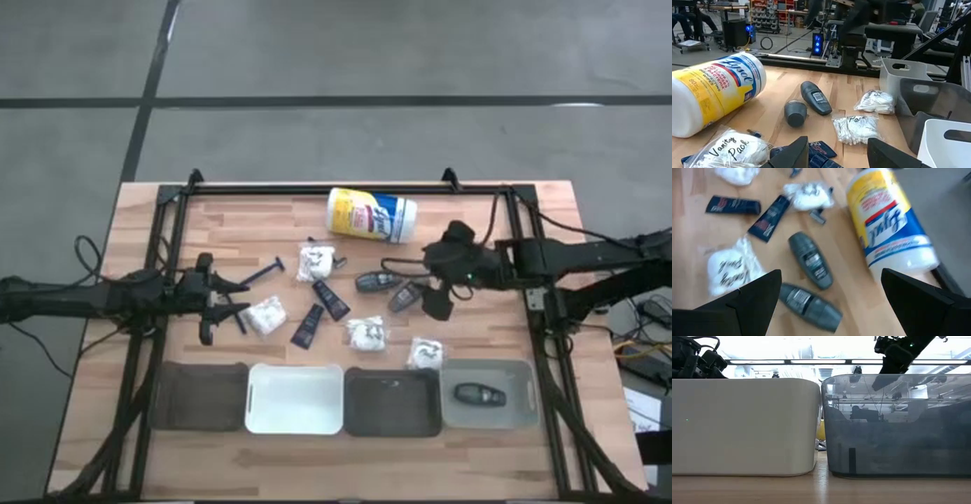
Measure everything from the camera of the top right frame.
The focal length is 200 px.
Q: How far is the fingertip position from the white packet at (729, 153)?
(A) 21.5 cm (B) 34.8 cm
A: (A) 21.5 cm
